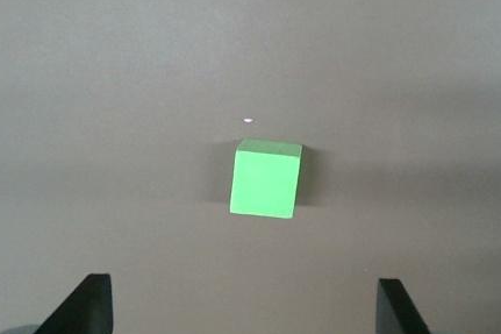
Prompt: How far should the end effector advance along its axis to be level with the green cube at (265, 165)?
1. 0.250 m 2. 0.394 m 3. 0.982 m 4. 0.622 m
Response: 1

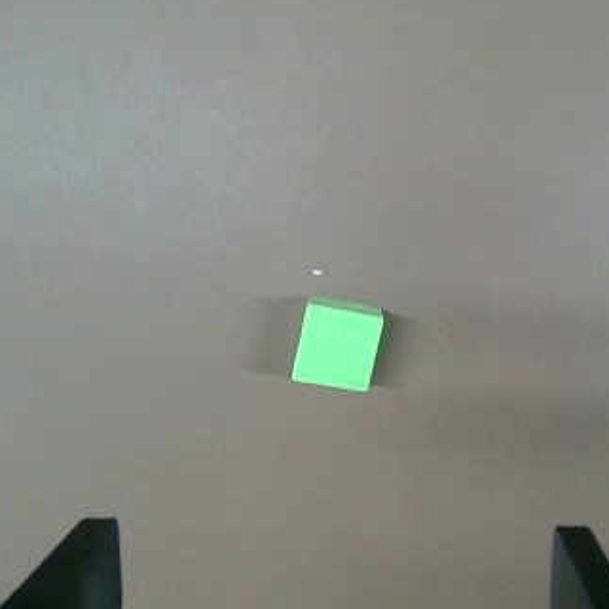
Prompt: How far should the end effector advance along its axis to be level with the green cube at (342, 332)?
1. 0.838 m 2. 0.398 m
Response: 2

